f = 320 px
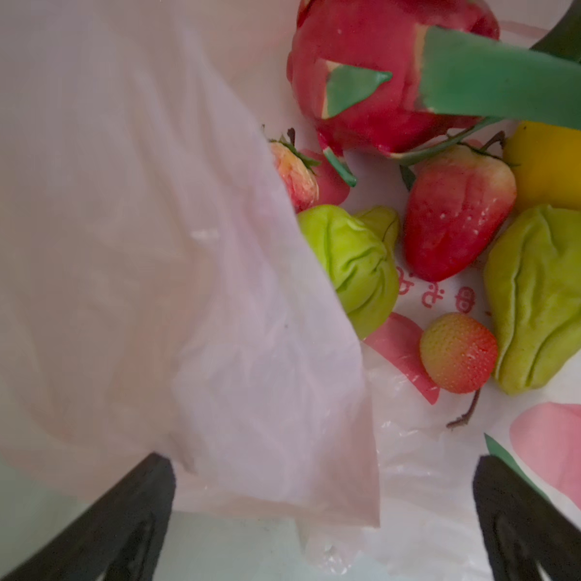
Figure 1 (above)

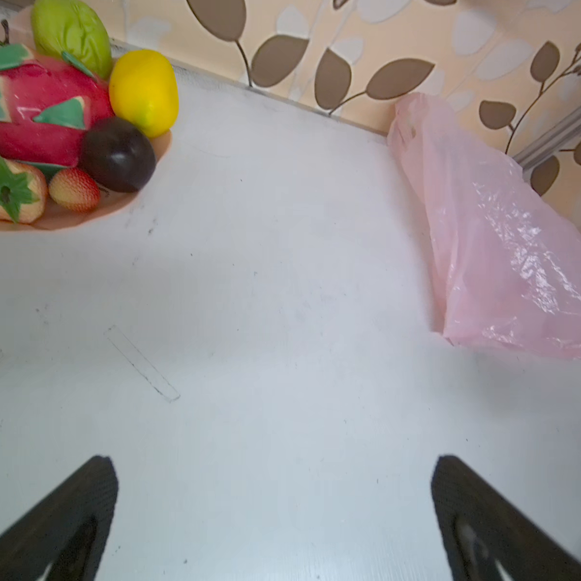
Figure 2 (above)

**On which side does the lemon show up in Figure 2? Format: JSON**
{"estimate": "left"}

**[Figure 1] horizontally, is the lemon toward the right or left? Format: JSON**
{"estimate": "right"}

